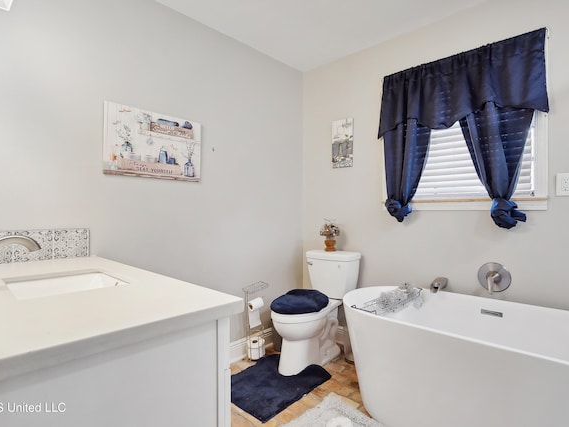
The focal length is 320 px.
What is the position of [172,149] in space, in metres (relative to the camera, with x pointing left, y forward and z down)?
(0.73, 2.14, -0.42)

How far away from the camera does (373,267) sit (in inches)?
101

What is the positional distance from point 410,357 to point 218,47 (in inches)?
94.5

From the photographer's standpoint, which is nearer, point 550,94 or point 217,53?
point 550,94

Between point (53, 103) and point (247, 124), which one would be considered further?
point (247, 124)

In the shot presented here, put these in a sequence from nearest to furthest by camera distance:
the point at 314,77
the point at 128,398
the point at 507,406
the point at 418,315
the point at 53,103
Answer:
the point at 128,398
the point at 507,406
the point at 53,103
the point at 418,315
the point at 314,77

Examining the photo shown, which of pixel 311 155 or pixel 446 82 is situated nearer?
pixel 446 82

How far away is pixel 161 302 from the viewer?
0.82 metres

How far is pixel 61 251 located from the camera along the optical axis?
1693 mm

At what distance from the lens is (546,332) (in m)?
1.67

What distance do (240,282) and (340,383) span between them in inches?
40.6

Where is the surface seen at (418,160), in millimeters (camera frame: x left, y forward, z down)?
(-984, 2297, -388)

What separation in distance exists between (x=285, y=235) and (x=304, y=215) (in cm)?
30

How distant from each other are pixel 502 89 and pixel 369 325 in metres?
1.63

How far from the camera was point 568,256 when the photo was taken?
1733mm

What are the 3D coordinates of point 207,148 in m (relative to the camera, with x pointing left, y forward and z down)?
(0.55, 2.34, -0.47)

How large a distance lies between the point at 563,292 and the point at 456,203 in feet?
2.51

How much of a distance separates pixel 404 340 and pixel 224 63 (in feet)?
7.36

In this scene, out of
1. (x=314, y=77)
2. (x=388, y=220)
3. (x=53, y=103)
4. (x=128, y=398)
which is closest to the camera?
(x=128, y=398)

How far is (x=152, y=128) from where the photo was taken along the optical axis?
2.04 meters

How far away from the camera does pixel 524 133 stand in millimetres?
1826

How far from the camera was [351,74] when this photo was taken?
2721 mm

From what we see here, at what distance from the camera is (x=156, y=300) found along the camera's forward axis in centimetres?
83
